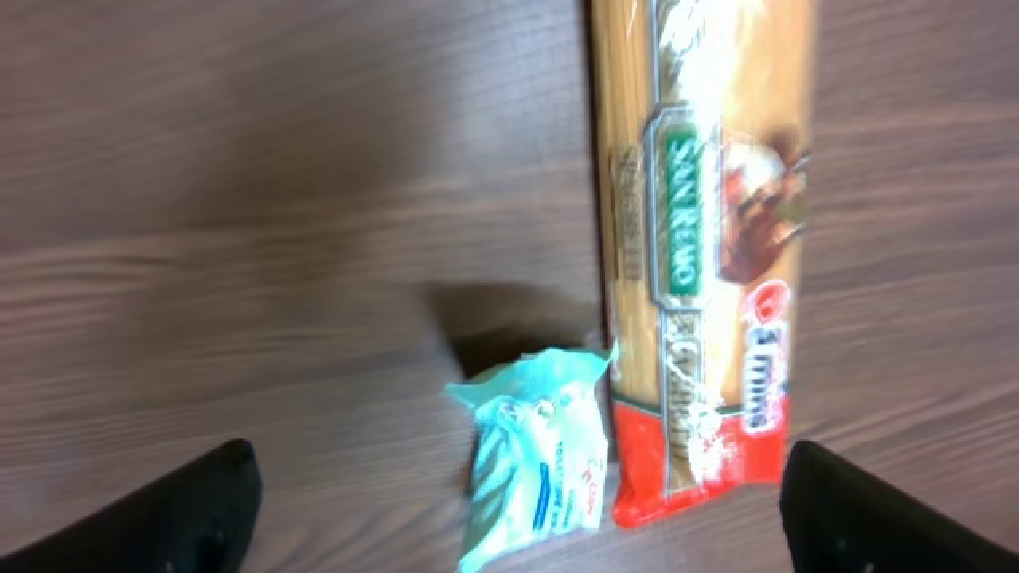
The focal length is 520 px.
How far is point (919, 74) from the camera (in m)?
0.216
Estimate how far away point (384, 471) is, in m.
0.249
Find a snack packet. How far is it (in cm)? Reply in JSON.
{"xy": [543, 446], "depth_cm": 21.6}
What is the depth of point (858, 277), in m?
0.248
